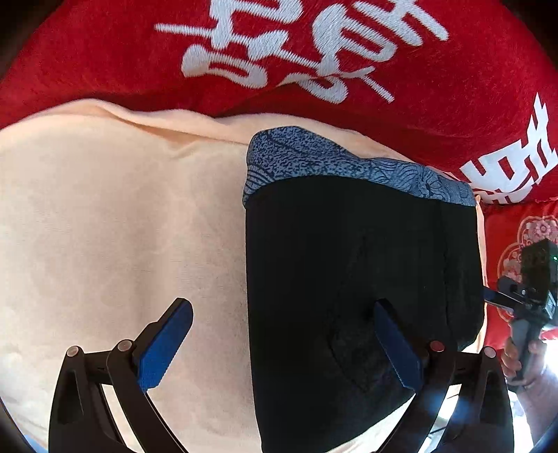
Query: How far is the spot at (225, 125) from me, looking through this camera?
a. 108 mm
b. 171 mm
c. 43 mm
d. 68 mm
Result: b
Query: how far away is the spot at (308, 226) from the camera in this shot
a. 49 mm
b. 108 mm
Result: b
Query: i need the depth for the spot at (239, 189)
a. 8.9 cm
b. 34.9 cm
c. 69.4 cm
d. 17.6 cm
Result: d
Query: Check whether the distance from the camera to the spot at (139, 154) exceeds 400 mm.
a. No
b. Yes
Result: a
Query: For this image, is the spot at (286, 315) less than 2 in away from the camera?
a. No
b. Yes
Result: a
